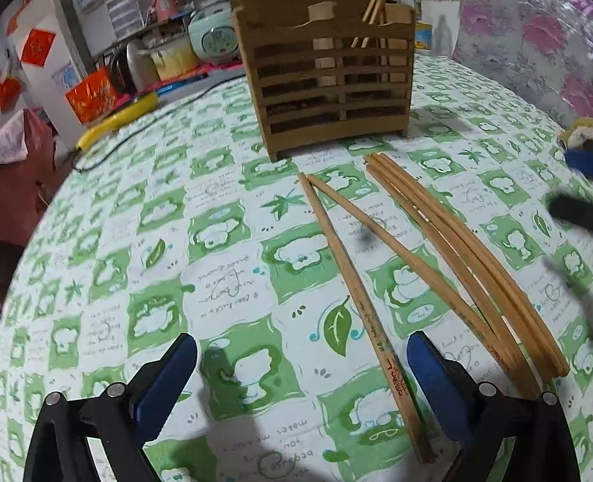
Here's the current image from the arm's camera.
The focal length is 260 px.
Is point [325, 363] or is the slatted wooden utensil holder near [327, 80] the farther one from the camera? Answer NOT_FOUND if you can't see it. The slatted wooden utensil holder near [327, 80] is farther.
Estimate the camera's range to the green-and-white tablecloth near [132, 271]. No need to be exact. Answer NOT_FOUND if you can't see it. Maybe 16 cm.
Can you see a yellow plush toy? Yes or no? No
